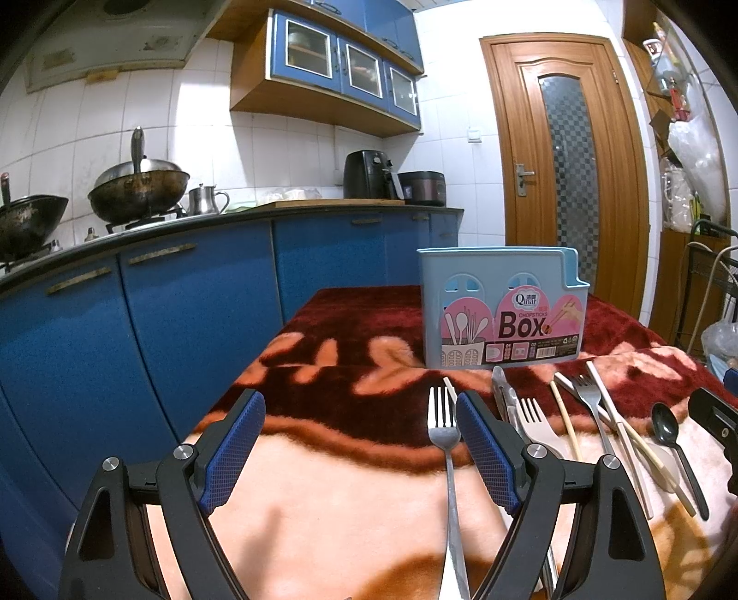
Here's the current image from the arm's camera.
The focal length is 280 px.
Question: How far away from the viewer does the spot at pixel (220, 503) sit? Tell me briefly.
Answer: Roughly 6.2 centimetres.

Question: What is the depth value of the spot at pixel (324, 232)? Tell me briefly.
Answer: Approximately 79.7 centimetres.

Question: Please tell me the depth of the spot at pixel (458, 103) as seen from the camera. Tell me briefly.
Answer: That's 127.7 centimetres.

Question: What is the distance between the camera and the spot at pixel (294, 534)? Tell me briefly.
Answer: 11.4 centimetres from the camera.

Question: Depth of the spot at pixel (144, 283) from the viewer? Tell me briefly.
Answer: 44.0 centimetres from the camera.

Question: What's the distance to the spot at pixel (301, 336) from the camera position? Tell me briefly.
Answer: Roughly 36.6 centimetres.

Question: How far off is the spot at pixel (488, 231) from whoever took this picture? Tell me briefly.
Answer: Estimated at 147.2 centimetres.

